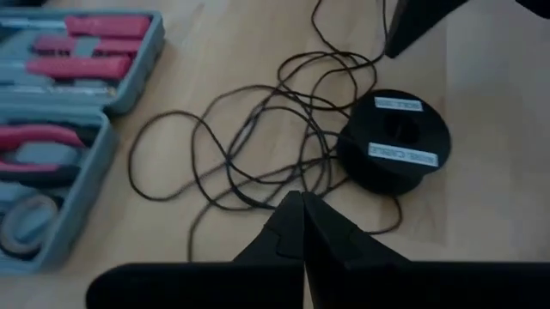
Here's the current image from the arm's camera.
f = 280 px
Please determine whether pixel column 434, row 59 is closer to the camera than pixel column 323, row 237. Return a boolean.

False

How far does the camera sit from pixel column 225, row 45 in cm?

Approx. 28.8 cm.

Say the depth of pixel column 374, row 107. (in cm)

Approx. 18.7 cm.

What is the Euclidean distance between pixel column 434, row 59 and pixel column 225, row 45 in cm?

Approx. 20.3 cm.

what's the real distance pixel column 87, row 173 to pixel column 141, row 166
(in cm)

Approx. 3.8 cm.

